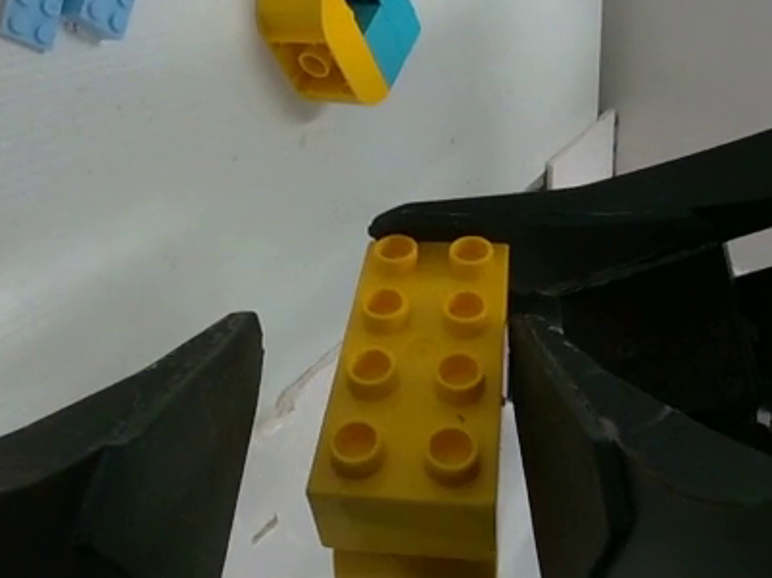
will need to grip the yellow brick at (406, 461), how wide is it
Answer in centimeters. 3.0 centimeters
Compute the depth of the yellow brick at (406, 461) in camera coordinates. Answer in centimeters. 12.6 centimeters
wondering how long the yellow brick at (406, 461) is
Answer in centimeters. 6.3 centimeters
